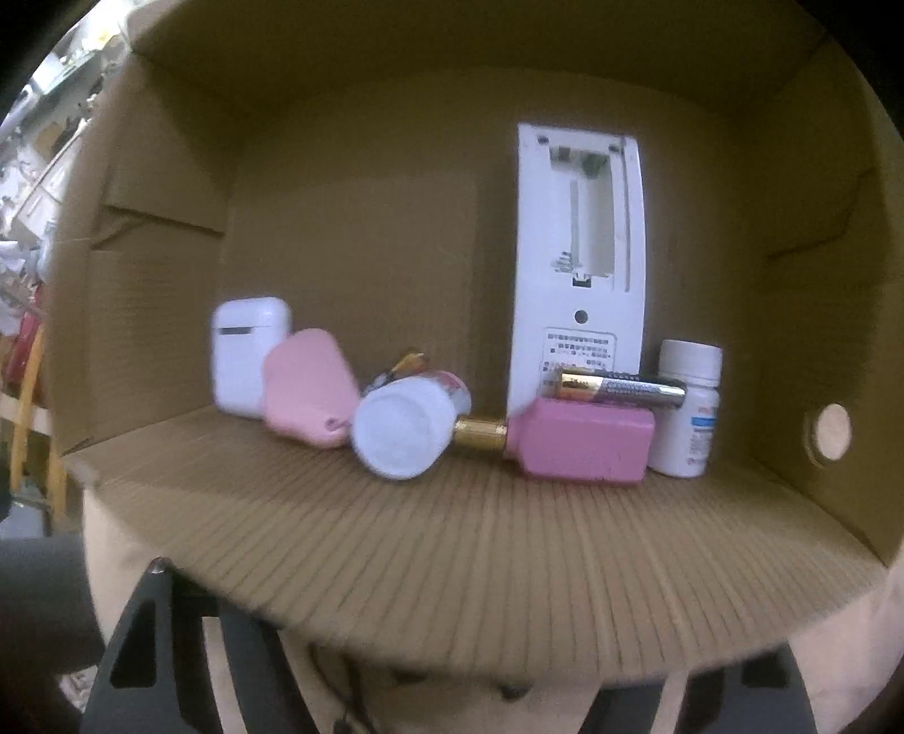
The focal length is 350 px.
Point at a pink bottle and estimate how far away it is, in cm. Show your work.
Pixel: (560, 439)
Edges: (549, 477), (557, 399)
Size in pixels = √((557 − 549)² + (477 − 399)²) = 78 px
Real size ≈ 2.3 cm
Distance from the camera = focal length × real size ÷ size in pixels = 350 × 2.3 ÷ 78 = 10.3 cm
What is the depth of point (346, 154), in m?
0.127
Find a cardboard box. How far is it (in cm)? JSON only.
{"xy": [325, 159], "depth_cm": 12.9}
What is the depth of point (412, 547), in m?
0.070
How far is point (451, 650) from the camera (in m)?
0.044
